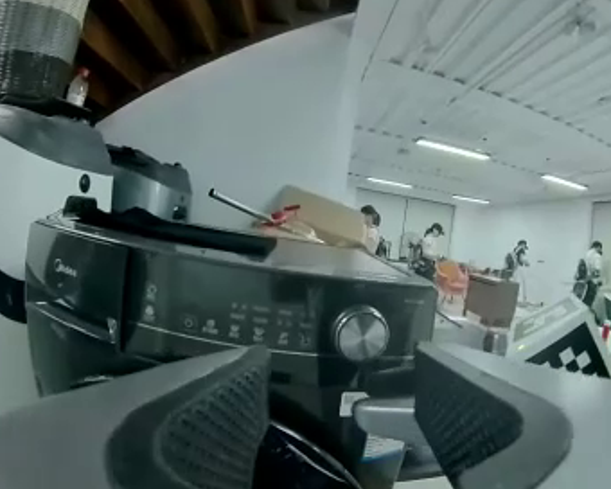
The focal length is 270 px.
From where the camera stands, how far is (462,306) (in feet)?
15.168

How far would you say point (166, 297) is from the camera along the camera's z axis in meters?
0.308

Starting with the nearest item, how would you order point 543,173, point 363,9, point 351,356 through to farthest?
point 351,356, point 363,9, point 543,173

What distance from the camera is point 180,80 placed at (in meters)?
1.582

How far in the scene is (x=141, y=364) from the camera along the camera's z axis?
313 millimetres

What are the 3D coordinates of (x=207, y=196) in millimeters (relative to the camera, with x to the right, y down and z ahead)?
(-637, -297, 1715)

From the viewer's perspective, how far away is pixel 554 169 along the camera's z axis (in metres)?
3.724

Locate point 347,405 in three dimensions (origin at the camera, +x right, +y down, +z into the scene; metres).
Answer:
(0.048, 0.204, 0.320)

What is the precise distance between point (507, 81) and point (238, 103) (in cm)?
261.7

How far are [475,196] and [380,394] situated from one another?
6.788 meters

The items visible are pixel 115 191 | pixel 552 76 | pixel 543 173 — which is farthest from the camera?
pixel 543 173

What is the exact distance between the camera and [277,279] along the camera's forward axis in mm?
310

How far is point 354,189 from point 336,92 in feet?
12.515

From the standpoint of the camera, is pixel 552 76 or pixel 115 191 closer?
pixel 115 191

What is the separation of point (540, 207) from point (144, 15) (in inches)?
288.27

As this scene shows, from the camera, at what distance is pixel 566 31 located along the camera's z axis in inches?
34.69

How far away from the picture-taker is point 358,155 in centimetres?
492.9

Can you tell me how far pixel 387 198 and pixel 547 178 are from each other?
132.08 inches

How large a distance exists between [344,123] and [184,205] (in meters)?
1.288

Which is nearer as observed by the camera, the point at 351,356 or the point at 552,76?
the point at 351,356

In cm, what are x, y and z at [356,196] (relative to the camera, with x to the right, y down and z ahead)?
(105.5, -98.4, 548.7)

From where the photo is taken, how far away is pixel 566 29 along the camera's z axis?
0.869 m

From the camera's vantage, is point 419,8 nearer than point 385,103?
Yes
